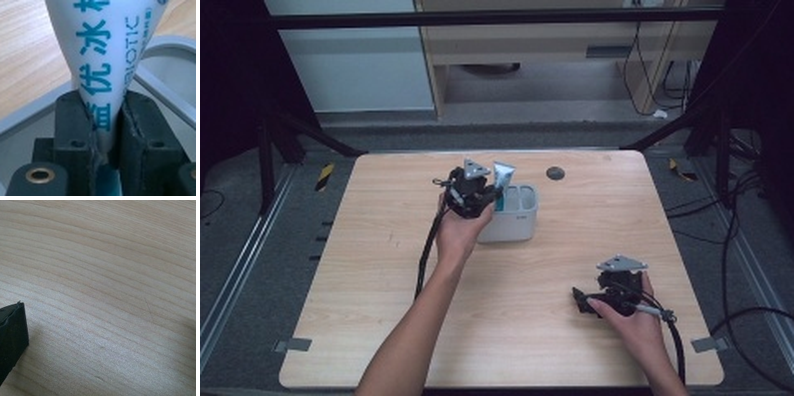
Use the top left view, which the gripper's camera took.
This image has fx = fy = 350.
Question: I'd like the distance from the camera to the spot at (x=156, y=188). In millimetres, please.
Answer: 80 mm

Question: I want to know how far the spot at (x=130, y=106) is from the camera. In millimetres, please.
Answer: 97 mm

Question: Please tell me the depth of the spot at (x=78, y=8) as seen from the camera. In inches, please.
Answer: 3.1 in

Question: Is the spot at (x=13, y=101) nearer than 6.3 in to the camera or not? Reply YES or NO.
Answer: NO

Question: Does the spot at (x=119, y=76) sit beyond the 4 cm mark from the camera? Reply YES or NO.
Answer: YES

